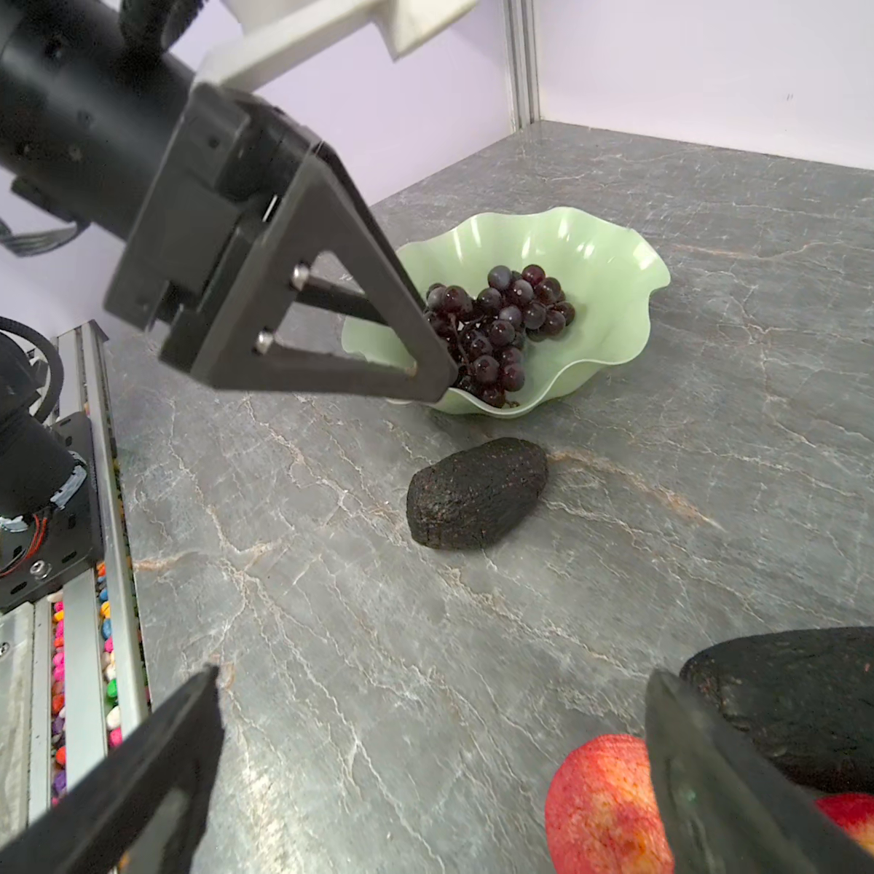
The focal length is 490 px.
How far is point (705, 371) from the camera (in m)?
0.34
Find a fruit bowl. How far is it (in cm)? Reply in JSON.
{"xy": [609, 268], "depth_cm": 36.9}
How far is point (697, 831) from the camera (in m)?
0.08
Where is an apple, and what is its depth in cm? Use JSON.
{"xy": [605, 829], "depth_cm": 15.5}
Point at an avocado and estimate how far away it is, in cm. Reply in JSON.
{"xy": [474, 496], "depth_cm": 26.1}
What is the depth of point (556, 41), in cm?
72.0
